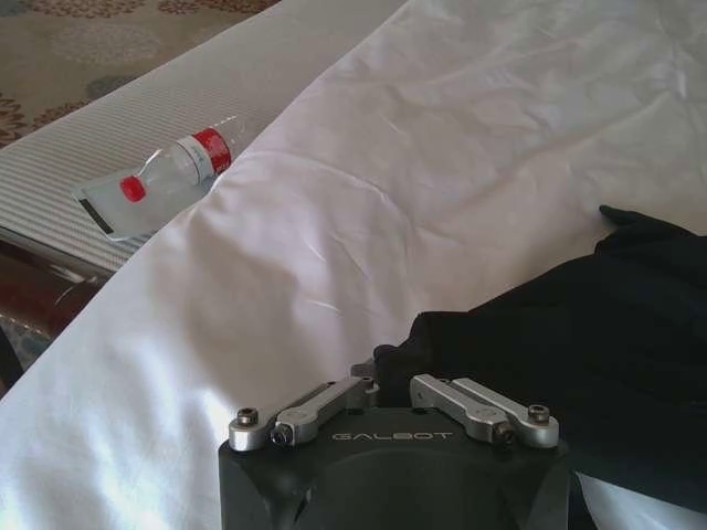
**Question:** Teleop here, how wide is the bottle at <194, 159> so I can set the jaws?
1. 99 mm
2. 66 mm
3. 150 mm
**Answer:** 2

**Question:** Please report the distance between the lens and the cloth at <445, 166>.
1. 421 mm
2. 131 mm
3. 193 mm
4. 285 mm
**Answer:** 1

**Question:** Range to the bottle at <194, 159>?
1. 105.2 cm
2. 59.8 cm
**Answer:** 2

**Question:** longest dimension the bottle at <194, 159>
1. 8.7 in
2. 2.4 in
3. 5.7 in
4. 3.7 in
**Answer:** 1

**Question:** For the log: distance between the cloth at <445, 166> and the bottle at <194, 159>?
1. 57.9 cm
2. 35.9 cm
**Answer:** 2

